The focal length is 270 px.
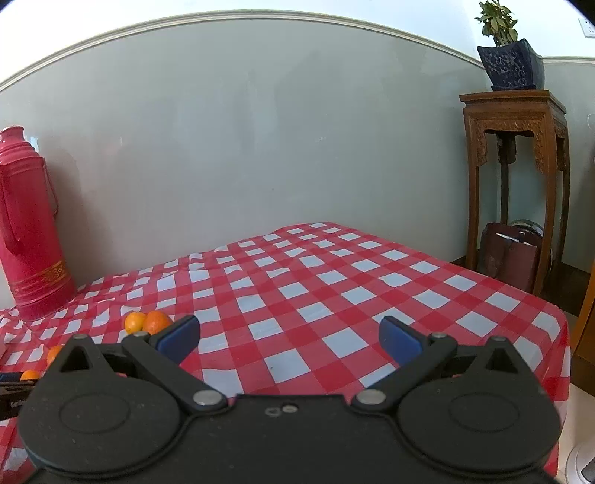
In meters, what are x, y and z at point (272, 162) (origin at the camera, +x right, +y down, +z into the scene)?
(-0.039, -0.197, 0.581)

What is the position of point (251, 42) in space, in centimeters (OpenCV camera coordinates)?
(-8.8, -47.6, 48.9)

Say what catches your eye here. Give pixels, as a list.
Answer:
- carved wooden stand (550,149)
- dark blue plant pot (511,64)

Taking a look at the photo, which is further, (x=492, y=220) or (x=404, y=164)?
(x=492, y=220)

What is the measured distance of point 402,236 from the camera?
762mm

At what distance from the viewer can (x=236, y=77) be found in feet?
1.654

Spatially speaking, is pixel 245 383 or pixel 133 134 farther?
pixel 133 134

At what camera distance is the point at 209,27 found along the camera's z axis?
44.6 cm

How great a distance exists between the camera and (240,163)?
0.557 m

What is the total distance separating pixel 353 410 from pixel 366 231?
2.260 feet

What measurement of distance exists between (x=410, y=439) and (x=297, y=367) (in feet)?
0.588

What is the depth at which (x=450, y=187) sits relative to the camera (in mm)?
803

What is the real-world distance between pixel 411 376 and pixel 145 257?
0.575 m

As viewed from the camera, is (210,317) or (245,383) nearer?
(245,383)

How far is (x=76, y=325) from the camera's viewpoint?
30.9cm

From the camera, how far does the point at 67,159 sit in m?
0.413

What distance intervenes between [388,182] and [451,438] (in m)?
0.738

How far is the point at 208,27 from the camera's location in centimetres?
44.6
